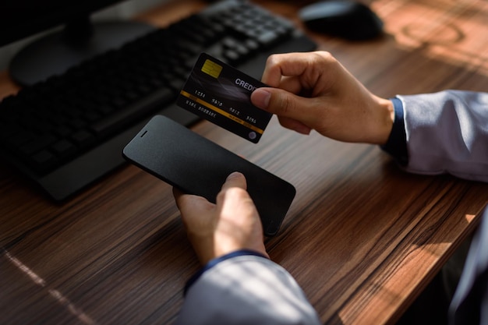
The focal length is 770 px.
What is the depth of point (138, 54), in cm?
92.7
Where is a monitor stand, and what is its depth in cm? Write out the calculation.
Location: (71, 48)
Endpoints: (10, 70), (146, 23)
Size in pixels = sqrt((146 - 10)**2 + (70 - 23)**2) = 144 px
Actual size ~ 18.4 cm
Distance from the camera = focal length * actual size / size in pixels = 770 * 18.4 / 144 = 98.4 cm
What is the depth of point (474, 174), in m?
0.812
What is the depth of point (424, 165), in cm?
81.7
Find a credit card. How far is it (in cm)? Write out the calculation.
Location: (224, 97)
Endpoints: (191, 72), (263, 130)
Size in pixels = sqrt((263 - 191)**2 + (130 - 72)**2) = 92 px
Actual size ~ 9.3 cm
Distance from the camera = focal length * actual size / size in pixels = 770 * 9.3 / 92 = 77.8 cm
